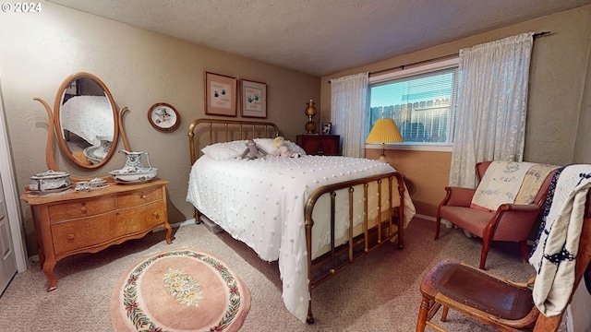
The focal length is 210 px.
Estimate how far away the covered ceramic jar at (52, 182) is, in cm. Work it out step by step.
Endpoints: (28, 187), (71, 182)
Real span ≈ 35.7 cm
Span in the image = √((71 - 28)² + (187 - 182)²) = 43 px
Depth = focal length · real span / span in the image = 210 · 35.7 / 43 = 174.3 cm
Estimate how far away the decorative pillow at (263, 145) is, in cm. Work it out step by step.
Endpoints: (253, 139), (276, 149)
Real span ≈ 34.7 cm
Span in the image = √((276 - 253)² + (149 - 139)²) = 25 px
Depth = focal length · real span / span in the image = 210 · 34.7 / 25 = 291.5 cm
